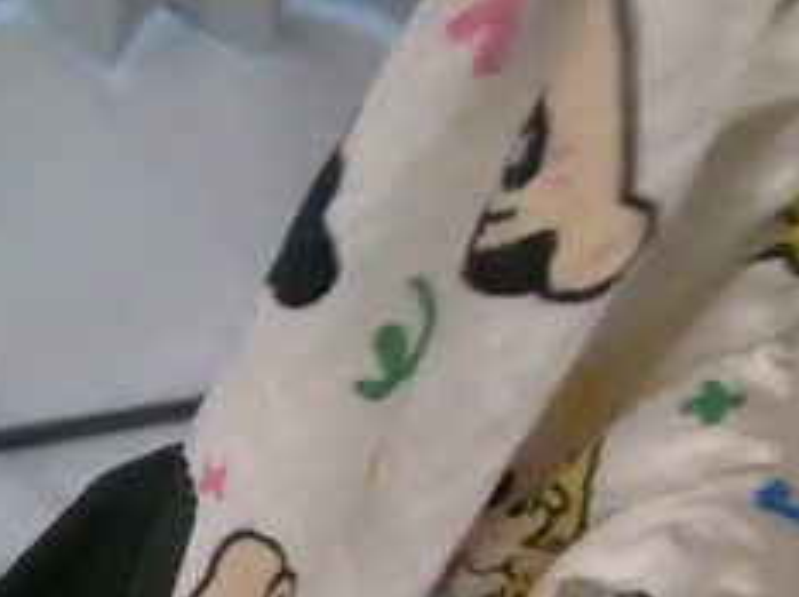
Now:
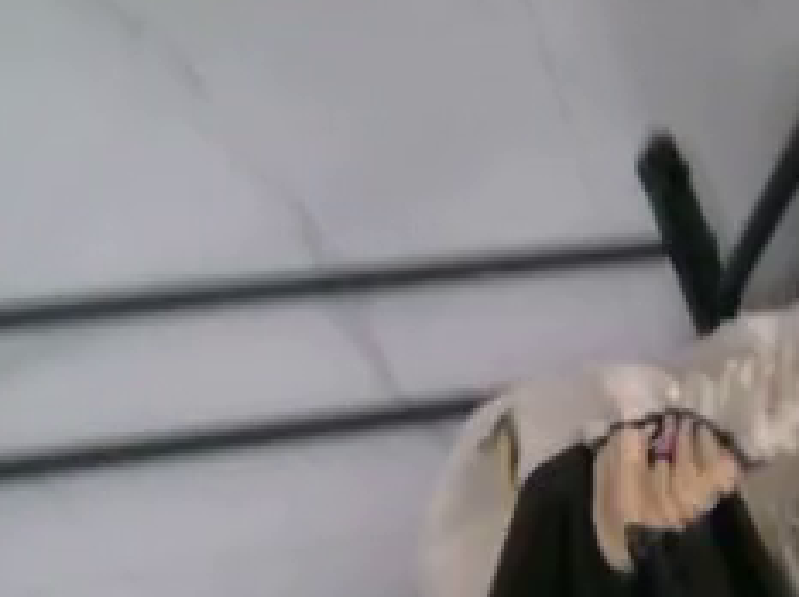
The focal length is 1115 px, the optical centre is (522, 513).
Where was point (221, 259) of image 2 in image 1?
out of view
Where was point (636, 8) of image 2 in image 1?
[308, 147]
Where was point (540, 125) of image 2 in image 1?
[220, 264]
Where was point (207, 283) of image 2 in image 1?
out of view
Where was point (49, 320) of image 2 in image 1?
out of view
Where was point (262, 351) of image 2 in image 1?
out of view
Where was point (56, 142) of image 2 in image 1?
out of view
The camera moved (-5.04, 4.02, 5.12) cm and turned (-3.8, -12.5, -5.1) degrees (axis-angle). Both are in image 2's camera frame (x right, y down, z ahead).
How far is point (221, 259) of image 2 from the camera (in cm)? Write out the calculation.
In image 1: out of view, so can't triangulate
Depth by eye: about 100.1 cm
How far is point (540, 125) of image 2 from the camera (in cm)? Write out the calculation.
In image 1: (220, 264)
Lens distortion: small
Corrected for the turn = (220, 264) rotated by (3.8, 12.5, 5.1) degrees = (493, 179)
Shift in y = 179 - 125 = 54 px
Pixels from centre = 179 - 513 = -334 px
Depth = (focal length * move down - pixels from centre * move ahead) / shift = (1115 * 4.02 - (-334) * 5.12) / 54 = (4482.3 - (-1710.08)) / 54 = 6192.38 / 54 = 114.7 cm
